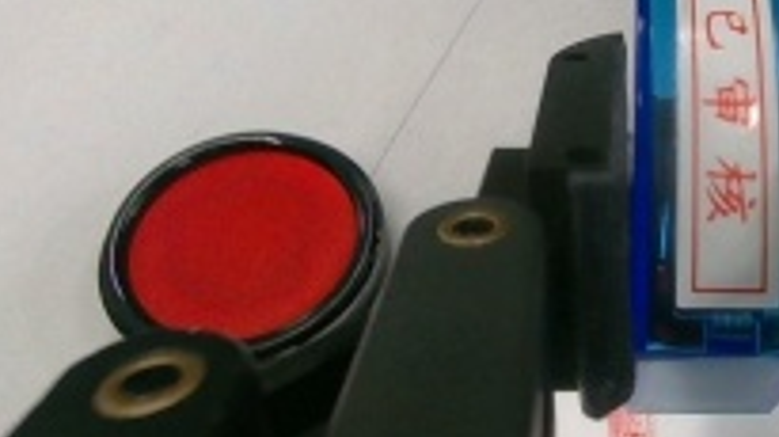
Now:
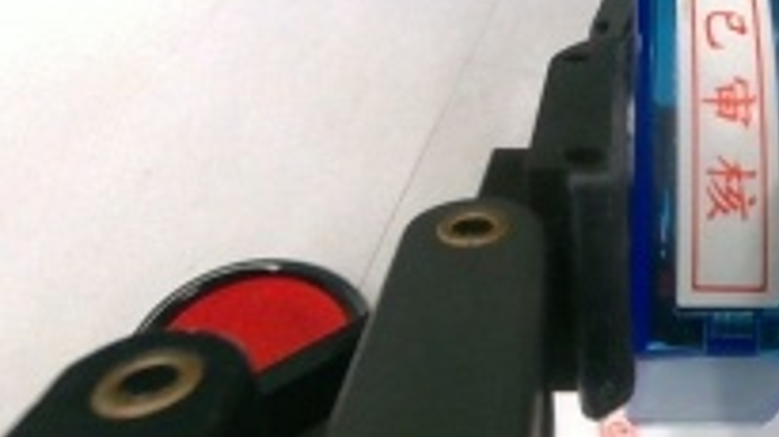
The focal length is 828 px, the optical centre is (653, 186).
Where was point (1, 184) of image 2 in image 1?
[10, 19]
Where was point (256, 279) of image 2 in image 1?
[257, 152]
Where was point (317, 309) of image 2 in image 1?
[322, 191]
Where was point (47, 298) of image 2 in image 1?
[46, 145]
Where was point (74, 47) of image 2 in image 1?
out of view
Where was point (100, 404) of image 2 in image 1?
on the gripper
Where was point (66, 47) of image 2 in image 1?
out of view
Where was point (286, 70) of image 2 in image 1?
out of view
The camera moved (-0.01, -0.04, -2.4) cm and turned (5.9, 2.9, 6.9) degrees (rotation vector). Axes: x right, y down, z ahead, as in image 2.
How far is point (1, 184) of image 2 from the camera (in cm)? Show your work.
Same point in image 1: (10, 19)
Lens distortion: too large to triangulate
Depth by eye ≈ 27.2 cm
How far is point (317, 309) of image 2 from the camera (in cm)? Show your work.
Same point in image 1: (322, 191)
Lens distortion: small
With the camera's turn undone = (322, 191) rotated by (-5.9, -2.9, -6.9) degrees = (278, 321)
Disparity in x = 278 − 317 = -39 px
Pixels from centre = 278 − 653 = -375 px
Depth = (focal length × move right − pixels from centre × move ahead) / disparity = (828 × (-0.01) − (-375) × (-2.4)) / (-39) = (-8.28 − 900) / (-39) = -908.28 / (-39) = 23.3 cm
